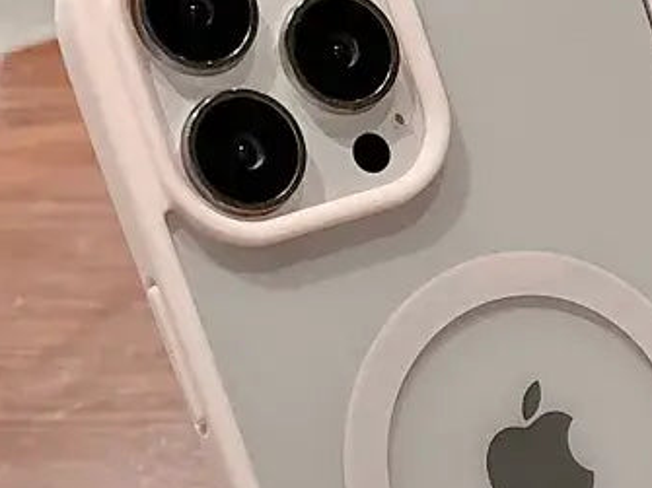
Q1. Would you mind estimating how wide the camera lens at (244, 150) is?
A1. Roughly 16 millimetres.

